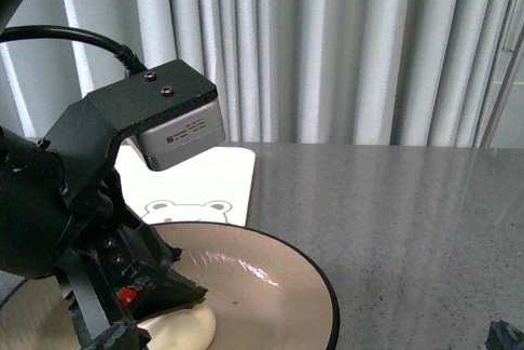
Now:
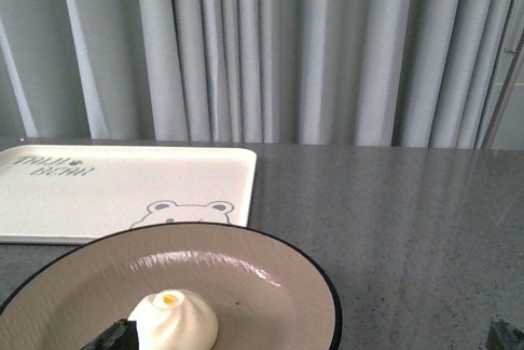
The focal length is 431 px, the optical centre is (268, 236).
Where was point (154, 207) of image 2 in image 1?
[152, 207]
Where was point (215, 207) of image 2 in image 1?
[213, 207]
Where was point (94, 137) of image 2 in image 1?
hidden
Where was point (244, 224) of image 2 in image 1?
[242, 223]
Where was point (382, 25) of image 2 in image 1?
[380, 24]
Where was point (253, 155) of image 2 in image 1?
[252, 154]
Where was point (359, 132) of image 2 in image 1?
[358, 131]
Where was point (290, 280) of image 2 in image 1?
[288, 279]
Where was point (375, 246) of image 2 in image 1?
[374, 245]
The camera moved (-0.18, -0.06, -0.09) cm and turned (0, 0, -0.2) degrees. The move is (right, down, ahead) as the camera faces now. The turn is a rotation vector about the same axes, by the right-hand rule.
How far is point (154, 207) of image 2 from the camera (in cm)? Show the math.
Match in image 1: (152, 207)
Lens distortion: small
With the camera's turn undone = (152, 207) rotated by (0, 0, 0.2) degrees = (152, 207)
Shift in x = 152 - 154 = -2 px, too small to triangulate
Depth ~ 50.3 cm
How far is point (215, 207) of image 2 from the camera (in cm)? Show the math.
Match in image 1: (213, 207)
Lens distortion: small
With the camera's turn undone = (213, 207) rotated by (0, 0, 0.2) degrees = (213, 207)
Shift in x = 213 - 215 = -2 px, too small to triangulate
Depth ~ 50.3 cm
